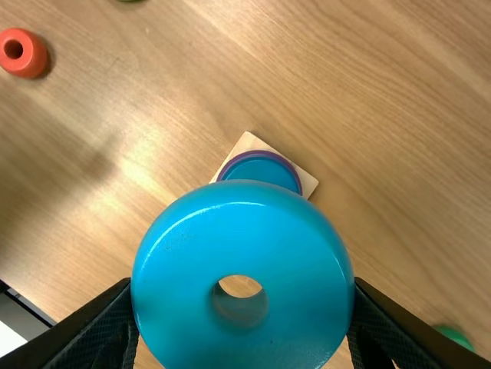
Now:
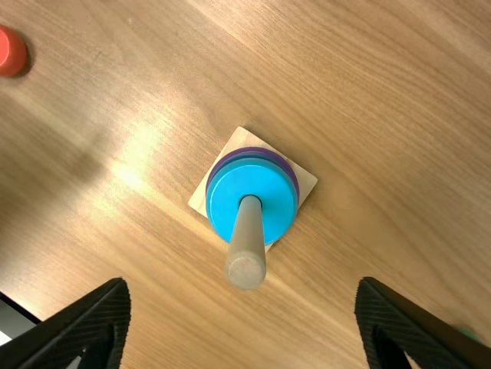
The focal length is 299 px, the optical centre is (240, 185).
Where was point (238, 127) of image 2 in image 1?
[246, 132]
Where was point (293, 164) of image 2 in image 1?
[296, 167]
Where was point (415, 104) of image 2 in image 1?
[408, 115]
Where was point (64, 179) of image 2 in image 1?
[77, 177]
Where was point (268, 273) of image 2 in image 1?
hidden
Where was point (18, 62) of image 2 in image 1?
[39, 65]
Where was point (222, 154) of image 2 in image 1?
[229, 156]
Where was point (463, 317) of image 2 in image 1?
[452, 316]
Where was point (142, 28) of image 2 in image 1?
[158, 38]
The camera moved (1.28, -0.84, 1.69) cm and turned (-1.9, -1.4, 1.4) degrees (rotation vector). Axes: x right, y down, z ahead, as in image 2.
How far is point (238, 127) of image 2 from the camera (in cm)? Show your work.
In image 1: (246, 132)
Lens distortion: small
With the camera's turn undone = (246, 132) rotated by (1.9, 1.4, -1.4) degrees = (252, 121)
Parallax in x = 252 − 238 = 14 px
Pixels from centre = 252 − 240 = 12 px
Depth = (focal length × move right − pixels from centre × move ahead) ÷ parallax = (299 × 1.28 − 12 × 1.69) ÷ 14 = (382.72 − 20.28) ÷ 14 = 362.44 ÷ 14 = 25.9 cm
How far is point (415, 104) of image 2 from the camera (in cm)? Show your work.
In image 1: (408, 115)
Lens distortion: small
With the camera's turn undone = (408, 115) rotated by (1.9, 1.4, -1.4) degrees = (417, 99)
Parallax in y = 99 − 104 = -5 px, too small to triangulate
Estimated depth ≈ 26.5 cm
